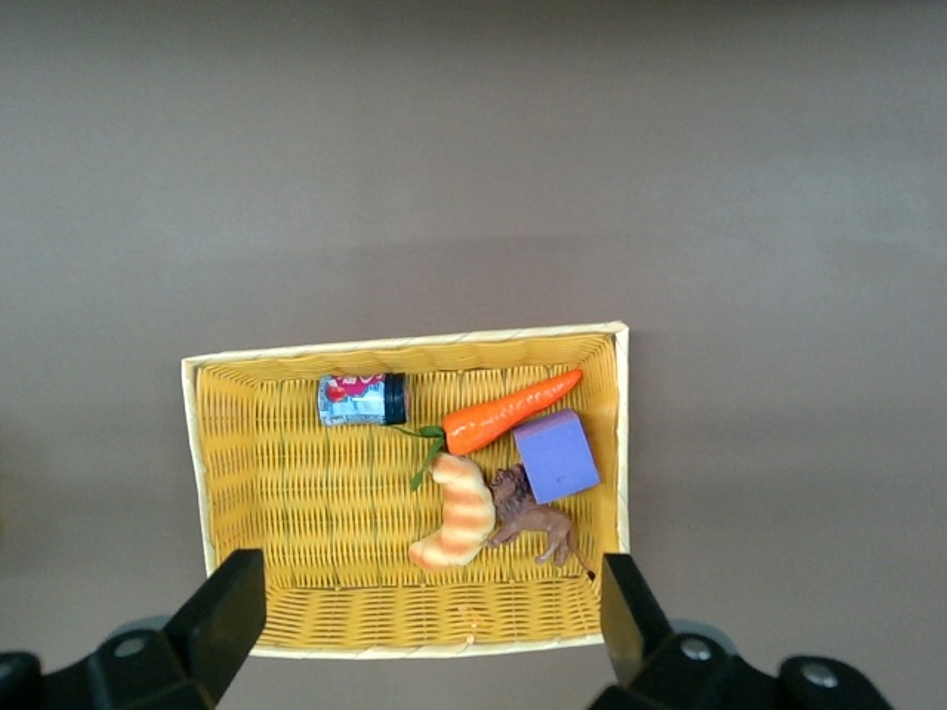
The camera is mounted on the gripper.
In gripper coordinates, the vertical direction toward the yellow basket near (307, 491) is down.
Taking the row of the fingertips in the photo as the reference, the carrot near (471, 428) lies above it.
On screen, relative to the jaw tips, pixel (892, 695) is lower.
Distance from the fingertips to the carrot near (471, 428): 36.3 centimetres.
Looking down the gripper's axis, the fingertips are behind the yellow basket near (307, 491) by 39.7 centimetres.
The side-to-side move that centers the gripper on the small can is 10.3 centimetres to the left.
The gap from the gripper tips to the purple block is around 34.8 centimetres.
